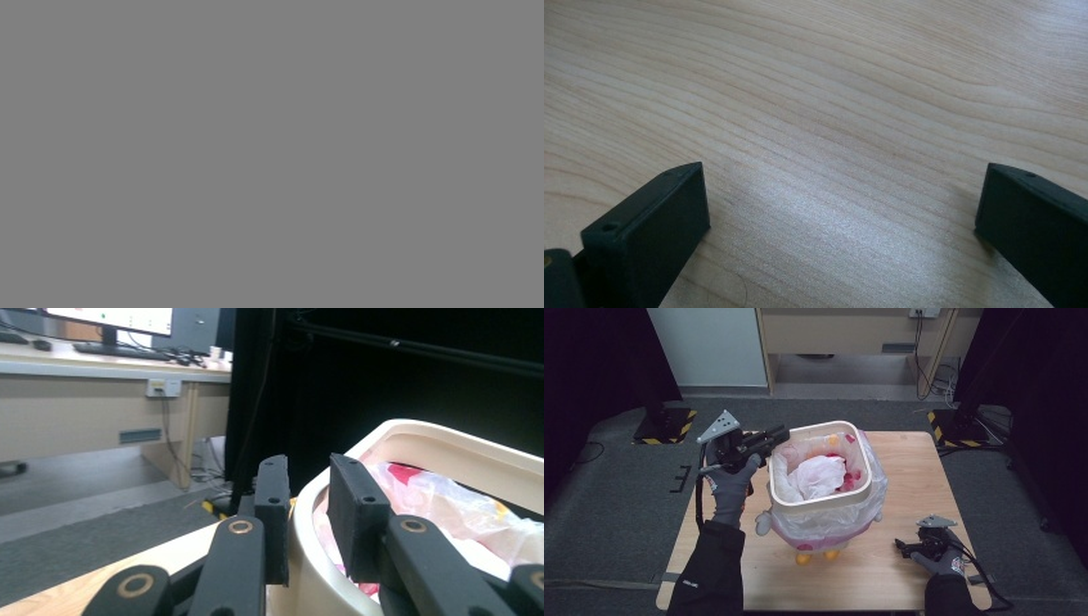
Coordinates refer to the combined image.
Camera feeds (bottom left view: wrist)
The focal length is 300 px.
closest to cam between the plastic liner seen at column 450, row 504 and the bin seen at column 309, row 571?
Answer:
bin
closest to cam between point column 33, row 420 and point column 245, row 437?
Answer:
point column 33, row 420
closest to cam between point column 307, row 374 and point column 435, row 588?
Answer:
point column 435, row 588
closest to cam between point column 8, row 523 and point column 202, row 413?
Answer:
point column 8, row 523
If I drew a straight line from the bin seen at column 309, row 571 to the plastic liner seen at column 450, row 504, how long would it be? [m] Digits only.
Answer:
0.18
